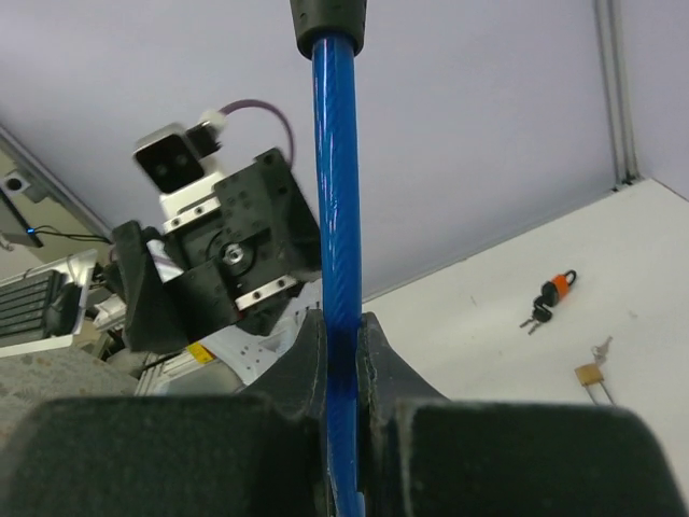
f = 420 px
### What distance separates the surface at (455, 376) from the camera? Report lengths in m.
0.717 m.

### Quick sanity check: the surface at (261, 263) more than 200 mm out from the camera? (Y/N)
Y.

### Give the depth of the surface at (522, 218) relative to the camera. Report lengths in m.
0.943 m.

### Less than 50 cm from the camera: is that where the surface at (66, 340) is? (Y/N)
N.

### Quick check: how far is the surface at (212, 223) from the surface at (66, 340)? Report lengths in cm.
65.5 cm.

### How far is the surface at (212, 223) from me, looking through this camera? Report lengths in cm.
32.4 cm.

